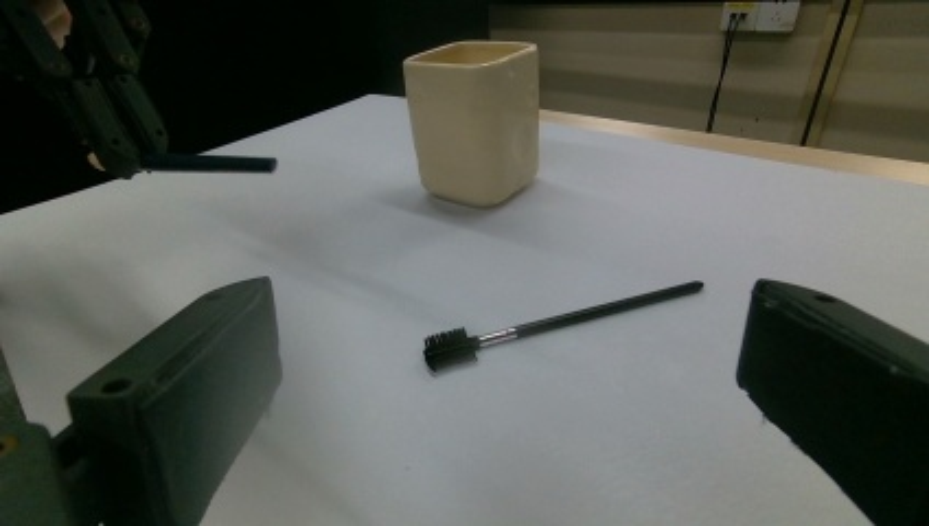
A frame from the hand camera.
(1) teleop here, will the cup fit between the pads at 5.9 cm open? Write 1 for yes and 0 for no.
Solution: 0
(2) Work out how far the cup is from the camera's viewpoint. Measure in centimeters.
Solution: 32.6 cm.
